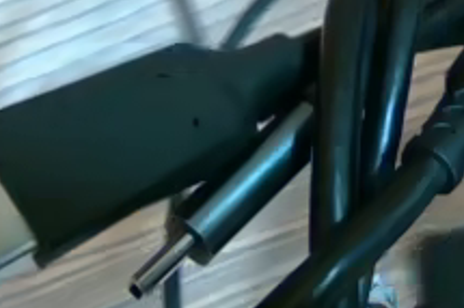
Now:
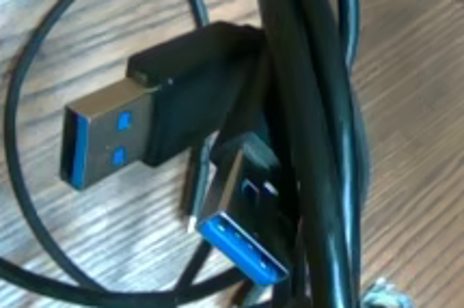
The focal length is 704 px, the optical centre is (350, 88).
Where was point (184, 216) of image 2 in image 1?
hidden
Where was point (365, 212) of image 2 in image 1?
out of view
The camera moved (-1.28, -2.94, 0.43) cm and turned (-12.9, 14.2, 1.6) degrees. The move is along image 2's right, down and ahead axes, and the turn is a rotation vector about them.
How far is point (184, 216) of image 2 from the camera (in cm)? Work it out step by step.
Match in image 1: hidden, so can't triangulate
Estimated depth ≈ 29.8 cm
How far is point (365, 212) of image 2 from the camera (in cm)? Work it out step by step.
Match in image 1: out of view, so can't triangulate
Estimated depth ≈ 35.4 cm
